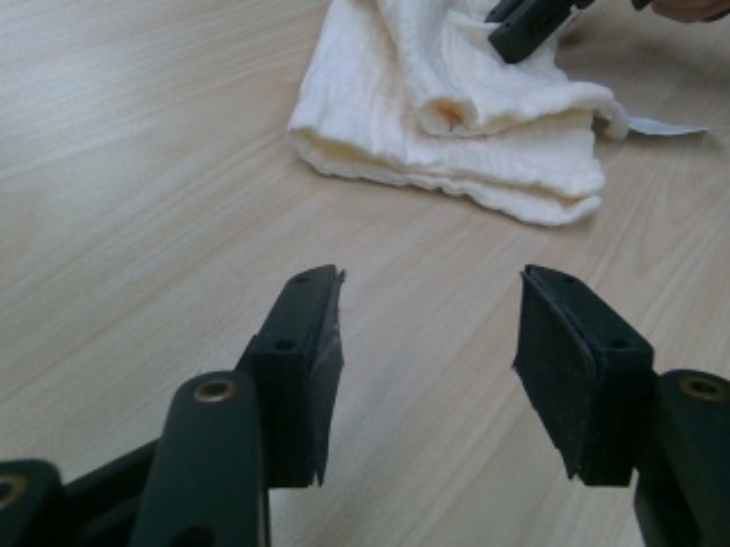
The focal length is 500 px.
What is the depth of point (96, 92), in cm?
20.9
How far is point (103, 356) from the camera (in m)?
0.146
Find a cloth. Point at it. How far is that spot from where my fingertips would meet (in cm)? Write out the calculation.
Where the fingertips would meet: pixel (425, 306), depth ≈ 11.4 cm
Cloth: pixel (434, 119), depth ≈ 21.9 cm
Forward = object depth - fingertip depth = 21.9 - 11.4 = 10.5 cm
Right of the fingertips ≈ 1.3 cm
Down from the fingertips ≈ -7.6 cm
Straight-line distance = √(forward² + right² + down²) = √(10.5² + 1.3² + (-7.6)²) = 13.0 cm
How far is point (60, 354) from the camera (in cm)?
14.4
